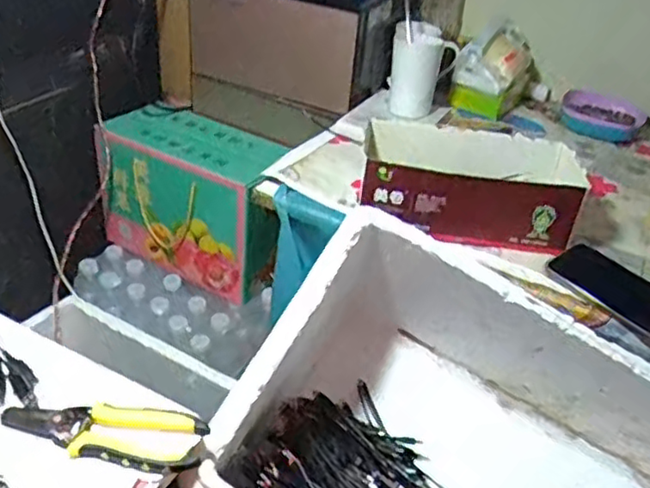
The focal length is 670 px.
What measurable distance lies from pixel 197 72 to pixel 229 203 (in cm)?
28.0

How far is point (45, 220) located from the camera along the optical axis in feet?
3.523

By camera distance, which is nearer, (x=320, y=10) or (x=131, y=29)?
(x=320, y=10)

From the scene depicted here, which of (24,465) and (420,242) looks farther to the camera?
(420,242)

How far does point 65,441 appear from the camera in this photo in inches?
21.37

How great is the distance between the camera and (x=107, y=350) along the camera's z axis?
1065 millimetres

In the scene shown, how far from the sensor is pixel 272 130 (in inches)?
44.20

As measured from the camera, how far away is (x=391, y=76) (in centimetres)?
106.2

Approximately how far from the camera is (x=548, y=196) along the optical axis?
757mm

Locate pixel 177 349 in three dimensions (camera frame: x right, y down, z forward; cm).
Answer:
(-22.8, 16.3, 103.6)

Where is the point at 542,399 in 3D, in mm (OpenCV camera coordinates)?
(259, 185, 802)

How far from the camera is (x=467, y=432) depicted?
84.2 cm

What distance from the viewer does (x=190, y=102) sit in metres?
1.211

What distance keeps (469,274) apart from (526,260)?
0.426ft

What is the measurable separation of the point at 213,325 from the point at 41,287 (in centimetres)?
28.6

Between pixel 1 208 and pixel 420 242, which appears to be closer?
pixel 420 242

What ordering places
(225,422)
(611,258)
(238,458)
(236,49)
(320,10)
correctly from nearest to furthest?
(225,422)
(238,458)
(611,258)
(320,10)
(236,49)

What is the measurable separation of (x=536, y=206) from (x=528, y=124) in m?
0.384

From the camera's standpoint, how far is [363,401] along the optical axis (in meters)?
0.813

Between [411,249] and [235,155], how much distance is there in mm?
459

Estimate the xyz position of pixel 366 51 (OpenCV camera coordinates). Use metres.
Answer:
(0.065, -0.298, 1.043)

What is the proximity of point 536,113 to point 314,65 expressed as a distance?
391 mm

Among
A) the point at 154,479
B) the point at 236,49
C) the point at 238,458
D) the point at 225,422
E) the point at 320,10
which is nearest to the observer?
the point at 154,479
